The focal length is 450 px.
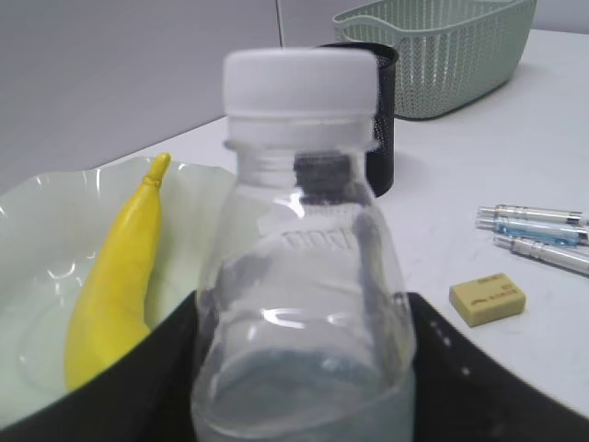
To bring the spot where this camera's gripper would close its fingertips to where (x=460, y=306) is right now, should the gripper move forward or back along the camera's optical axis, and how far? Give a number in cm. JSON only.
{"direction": "forward", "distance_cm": 12.4}

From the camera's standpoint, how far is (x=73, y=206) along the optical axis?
0.314m

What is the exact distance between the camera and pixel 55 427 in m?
0.063

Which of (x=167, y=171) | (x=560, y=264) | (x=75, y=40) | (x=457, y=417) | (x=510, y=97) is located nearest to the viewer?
(x=457, y=417)

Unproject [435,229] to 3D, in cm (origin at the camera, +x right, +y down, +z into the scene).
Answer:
(9.6, 1.7, 30.9)

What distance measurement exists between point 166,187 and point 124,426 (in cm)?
25.2

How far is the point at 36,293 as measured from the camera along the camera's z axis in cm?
28.9

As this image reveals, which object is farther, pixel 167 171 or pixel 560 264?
pixel 167 171

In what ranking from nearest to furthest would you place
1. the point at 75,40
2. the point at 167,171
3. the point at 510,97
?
the point at 167,171, the point at 75,40, the point at 510,97

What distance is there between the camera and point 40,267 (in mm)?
299

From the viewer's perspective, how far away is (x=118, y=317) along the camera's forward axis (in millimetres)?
193

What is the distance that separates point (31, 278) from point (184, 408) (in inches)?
9.86

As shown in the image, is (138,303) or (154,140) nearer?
(138,303)

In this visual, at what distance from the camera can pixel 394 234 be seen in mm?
310

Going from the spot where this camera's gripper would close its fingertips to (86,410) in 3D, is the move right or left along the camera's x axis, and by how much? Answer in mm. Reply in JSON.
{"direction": "left", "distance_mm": 34}

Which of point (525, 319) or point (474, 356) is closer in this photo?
point (474, 356)

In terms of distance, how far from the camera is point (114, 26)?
420mm

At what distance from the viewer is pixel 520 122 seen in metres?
0.428

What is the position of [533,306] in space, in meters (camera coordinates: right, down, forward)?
(0.128, 0.055, 0.246)

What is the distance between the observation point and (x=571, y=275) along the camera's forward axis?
0.261 metres

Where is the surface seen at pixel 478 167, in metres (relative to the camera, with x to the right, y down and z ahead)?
(0.149, -0.030, 0.371)

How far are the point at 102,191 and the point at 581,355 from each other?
0.985 feet

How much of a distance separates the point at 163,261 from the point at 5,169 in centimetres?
20.9

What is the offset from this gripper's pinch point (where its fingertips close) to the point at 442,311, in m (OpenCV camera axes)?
(0.078, 0.024, 0.130)

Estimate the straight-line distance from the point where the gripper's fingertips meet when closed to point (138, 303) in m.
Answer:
0.130

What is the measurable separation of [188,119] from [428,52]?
261mm

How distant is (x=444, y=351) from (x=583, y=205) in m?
0.283
